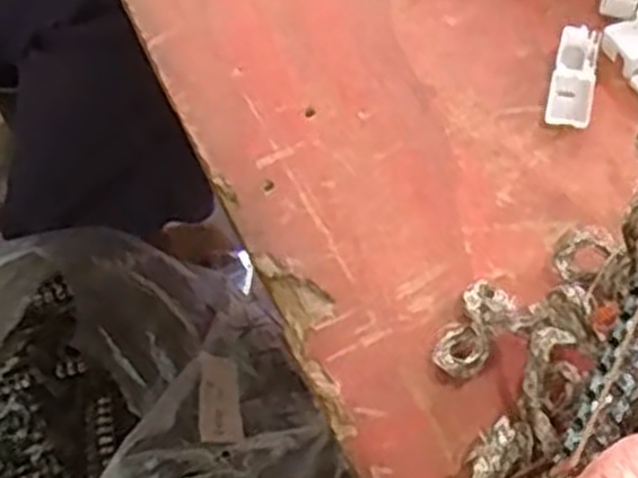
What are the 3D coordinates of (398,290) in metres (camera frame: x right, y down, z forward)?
(0.033, 0.021, 0.367)

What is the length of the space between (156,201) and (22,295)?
19.3 cm

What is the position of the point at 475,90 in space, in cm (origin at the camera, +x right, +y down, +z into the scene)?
(7.5, -7.0, 42.9)

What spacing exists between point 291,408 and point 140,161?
12.41 inches

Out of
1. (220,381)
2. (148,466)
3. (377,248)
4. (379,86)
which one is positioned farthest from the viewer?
(220,381)

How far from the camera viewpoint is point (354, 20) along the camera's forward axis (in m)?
0.470

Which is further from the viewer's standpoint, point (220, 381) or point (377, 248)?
point (220, 381)

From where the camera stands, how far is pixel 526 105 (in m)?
0.422

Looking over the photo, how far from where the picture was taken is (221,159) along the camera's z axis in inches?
16.37

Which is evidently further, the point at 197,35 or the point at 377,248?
the point at 197,35

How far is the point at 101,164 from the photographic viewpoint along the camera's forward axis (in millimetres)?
876

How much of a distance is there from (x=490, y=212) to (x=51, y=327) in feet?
1.841

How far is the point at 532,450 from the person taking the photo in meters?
0.309

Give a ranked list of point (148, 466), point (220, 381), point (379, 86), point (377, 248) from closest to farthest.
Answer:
1. point (377, 248)
2. point (379, 86)
3. point (148, 466)
4. point (220, 381)

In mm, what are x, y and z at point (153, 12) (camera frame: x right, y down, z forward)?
(-85, -117, 483)

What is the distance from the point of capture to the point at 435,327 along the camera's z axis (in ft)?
1.162

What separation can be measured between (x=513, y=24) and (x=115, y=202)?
550 millimetres

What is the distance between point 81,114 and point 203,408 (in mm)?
308

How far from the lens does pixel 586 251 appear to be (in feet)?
1.186

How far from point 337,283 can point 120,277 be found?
45.5cm

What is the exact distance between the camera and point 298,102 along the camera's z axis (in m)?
0.439

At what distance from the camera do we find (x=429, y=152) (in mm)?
409

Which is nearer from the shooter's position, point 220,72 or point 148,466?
point 220,72
